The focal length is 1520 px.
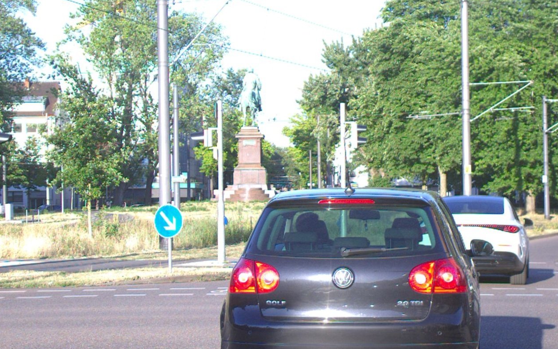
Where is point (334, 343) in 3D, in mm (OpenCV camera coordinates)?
(341, 1031, 9315)

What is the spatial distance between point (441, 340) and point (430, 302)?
24 cm

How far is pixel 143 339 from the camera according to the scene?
14868 mm

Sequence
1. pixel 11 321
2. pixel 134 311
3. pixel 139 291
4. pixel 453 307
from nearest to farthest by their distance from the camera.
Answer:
pixel 453 307 → pixel 11 321 → pixel 134 311 → pixel 139 291

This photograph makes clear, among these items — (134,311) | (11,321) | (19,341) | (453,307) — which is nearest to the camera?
(453,307)

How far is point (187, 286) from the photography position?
79.2ft

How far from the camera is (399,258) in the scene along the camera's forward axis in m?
9.35

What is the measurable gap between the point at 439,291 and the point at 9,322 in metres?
8.59

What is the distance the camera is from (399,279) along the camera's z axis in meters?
9.30

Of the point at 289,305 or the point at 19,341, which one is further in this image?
the point at 19,341

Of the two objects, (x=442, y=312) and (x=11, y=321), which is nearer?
(x=442, y=312)

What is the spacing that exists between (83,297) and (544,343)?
29.7 ft

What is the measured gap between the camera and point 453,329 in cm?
926

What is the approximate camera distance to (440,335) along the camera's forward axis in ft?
30.1

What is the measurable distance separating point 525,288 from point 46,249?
1620 centimetres

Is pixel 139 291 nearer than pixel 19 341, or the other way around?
pixel 19 341

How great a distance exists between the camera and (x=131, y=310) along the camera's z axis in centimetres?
1858

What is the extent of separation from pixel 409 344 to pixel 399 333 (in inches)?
4.5

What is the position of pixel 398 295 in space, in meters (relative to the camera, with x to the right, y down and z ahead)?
(0.72, 0.73, 9.23)

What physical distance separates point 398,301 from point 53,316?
934 centimetres

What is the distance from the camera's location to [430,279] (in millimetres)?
9418

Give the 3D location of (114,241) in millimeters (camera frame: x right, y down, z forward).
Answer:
(-4461, 1805, 41189)

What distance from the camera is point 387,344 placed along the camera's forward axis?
9178 mm
